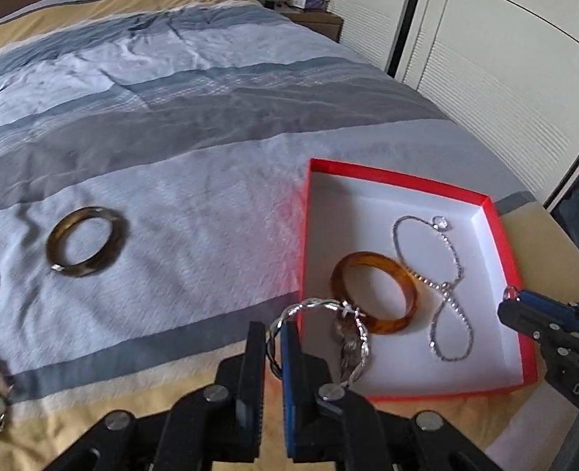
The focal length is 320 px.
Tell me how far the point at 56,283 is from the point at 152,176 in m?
0.141

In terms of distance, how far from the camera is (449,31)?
962 mm

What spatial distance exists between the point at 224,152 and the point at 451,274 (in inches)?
10.37

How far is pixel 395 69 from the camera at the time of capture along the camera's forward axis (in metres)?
1.318

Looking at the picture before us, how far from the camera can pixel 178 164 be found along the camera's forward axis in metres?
0.309

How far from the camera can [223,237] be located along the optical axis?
0.262m

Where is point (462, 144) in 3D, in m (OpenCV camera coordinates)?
(0.284, -0.149, 0.451)

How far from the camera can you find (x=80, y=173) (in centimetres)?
28.8

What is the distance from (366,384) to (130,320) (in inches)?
6.97

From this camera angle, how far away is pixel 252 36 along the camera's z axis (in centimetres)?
67.0

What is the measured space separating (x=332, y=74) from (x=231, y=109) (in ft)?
0.822

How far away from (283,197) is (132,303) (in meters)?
0.166

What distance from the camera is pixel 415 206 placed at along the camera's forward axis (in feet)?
1.052

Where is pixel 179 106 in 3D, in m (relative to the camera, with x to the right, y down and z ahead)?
(-0.146, -0.176, 0.389)

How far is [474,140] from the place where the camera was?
1.588 feet

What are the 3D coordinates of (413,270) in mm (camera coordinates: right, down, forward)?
(113, 31, 274)

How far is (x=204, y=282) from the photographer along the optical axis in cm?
23.4

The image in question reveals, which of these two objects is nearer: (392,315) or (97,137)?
(392,315)

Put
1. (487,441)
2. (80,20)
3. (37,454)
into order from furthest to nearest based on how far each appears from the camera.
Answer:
(80,20) > (487,441) > (37,454)

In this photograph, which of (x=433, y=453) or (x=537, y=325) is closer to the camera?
(x=433, y=453)

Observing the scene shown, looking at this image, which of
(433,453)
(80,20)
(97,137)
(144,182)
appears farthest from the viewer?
(80,20)

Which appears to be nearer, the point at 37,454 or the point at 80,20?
the point at 37,454

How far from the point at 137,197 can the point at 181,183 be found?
1.78 inches
